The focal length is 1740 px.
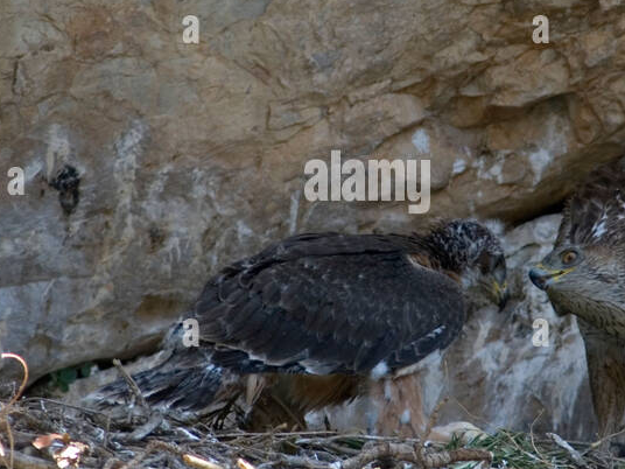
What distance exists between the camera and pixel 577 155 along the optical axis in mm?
7896

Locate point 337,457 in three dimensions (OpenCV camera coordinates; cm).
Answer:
(8, 75, 586)

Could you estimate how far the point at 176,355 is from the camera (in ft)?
21.9

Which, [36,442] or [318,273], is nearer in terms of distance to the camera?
[36,442]

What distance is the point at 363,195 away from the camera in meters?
7.70

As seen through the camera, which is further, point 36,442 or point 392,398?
point 392,398

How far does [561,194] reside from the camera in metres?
8.15

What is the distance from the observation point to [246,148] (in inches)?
294

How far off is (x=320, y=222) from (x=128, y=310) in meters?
0.93

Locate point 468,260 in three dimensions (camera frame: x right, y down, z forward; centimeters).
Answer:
(65, 11, 724)

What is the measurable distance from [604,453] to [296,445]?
1.23 m

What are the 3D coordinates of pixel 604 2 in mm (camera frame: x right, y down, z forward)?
(1237, -980, 7341)

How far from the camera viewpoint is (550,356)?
791 cm

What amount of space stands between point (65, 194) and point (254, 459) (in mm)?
2104

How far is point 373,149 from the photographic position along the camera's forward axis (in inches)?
300

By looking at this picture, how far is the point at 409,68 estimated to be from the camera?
7491mm

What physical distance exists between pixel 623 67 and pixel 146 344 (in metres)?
2.42

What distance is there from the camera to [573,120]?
7.81 metres

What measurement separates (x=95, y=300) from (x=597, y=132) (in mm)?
2352

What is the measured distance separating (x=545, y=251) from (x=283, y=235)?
4.13 feet
